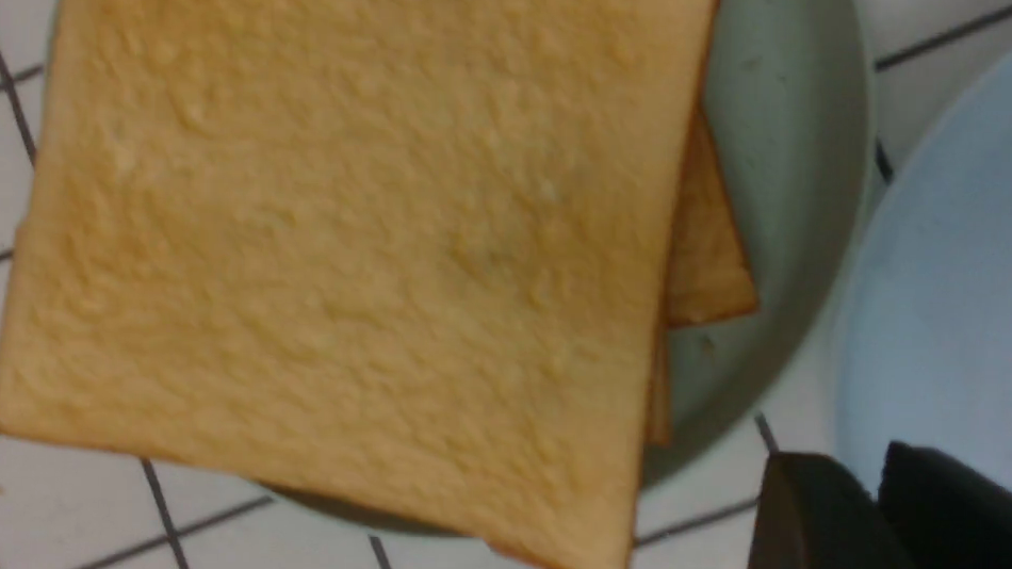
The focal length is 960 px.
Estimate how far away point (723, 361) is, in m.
0.222
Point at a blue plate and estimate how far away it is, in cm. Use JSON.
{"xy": [996, 364], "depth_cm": 21.9}
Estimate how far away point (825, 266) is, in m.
0.208
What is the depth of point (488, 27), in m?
0.192
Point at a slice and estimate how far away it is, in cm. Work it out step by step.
Position in the image: (214, 313)
Edges: (43, 139), (669, 238)
Size in the image = √((669 − 43)² + (238 − 139)²) = 634 px
Real size ≈ 11.9 cm
Distance = focal length × real size / size in the image = 960 × 11.9 / 634 = 18.0 cm
